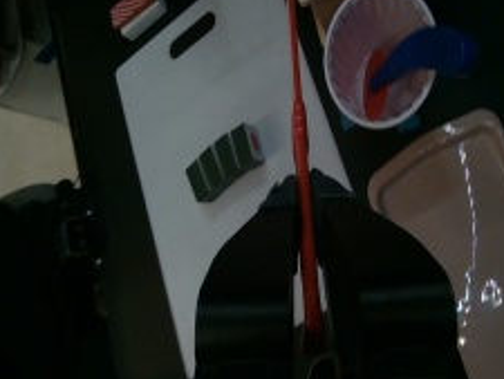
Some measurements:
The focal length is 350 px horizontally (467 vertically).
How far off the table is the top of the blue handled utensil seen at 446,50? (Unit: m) 0.158
